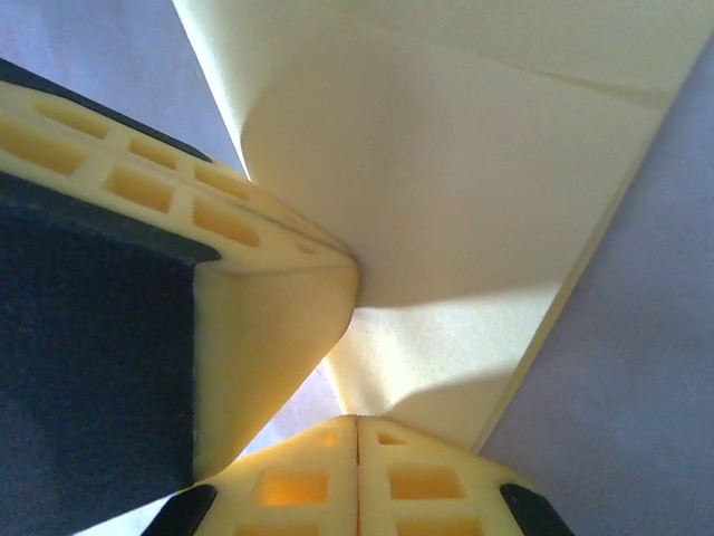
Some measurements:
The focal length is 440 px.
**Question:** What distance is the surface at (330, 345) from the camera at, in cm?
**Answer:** roughly 8.4 centimeters

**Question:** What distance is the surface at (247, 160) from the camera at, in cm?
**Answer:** roughly 9.5 centimeters

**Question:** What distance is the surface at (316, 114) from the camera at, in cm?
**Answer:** roughly 8.3 centimeters

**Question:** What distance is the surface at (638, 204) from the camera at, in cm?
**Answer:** roughly 5.9 centimeters

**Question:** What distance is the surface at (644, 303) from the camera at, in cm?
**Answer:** roughly 6.1 centimeters

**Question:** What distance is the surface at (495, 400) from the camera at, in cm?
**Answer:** roughly 7.6 centimeters

